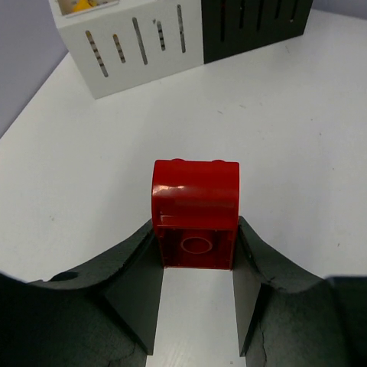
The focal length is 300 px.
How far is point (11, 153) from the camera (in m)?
0.431
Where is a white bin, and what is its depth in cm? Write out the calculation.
Pixel: (127, 42)
Edges: (68, 48), (202, 48)
Apparent size = 202 − 68 = 134 px
Real size ≈ 19.5 cm
Distance from the camera = focal length × real size / apparent size = 300 × 19.5 / 134 = 43.7 cm
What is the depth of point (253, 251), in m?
0.097
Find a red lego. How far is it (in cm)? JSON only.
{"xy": [194, 206], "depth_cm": 11.3}
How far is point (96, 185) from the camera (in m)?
0.407
